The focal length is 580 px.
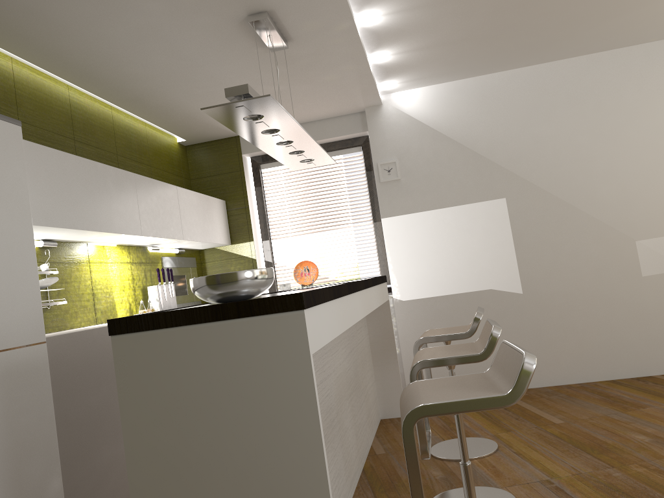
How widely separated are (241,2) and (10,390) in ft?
7.08

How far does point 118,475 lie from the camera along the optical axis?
298 cm

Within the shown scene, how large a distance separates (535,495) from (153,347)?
78.5 inches

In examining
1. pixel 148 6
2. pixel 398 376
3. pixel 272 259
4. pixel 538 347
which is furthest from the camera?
pixel 272 259

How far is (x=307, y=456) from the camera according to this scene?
1.74 m

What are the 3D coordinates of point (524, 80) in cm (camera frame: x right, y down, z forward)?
(168, -146, 500)

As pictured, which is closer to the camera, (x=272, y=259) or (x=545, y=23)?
(x=545, y=23)

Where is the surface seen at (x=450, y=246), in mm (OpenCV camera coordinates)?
(1044, -20, 5074)

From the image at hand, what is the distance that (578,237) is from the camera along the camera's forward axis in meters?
4.88

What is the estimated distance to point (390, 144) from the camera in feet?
17.0

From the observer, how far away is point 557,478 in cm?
292

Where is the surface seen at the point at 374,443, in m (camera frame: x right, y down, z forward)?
(0.29, 1.34, 3.96)

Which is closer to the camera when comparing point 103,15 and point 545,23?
point 103,15

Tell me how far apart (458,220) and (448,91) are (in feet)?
3.78

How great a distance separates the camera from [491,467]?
126 inches

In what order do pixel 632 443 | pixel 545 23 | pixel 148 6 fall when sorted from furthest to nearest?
pixel 545 23 > pixel 632 443 > pixel 148 6

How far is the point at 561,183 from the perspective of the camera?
492cm

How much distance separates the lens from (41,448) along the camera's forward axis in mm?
2466

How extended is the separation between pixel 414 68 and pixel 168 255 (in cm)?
258

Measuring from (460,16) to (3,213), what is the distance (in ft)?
9.69

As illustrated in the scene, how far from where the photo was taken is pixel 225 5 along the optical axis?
3.03 metres

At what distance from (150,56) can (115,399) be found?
2.03 m

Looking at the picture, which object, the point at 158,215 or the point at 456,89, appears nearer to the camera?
the point at 158,215
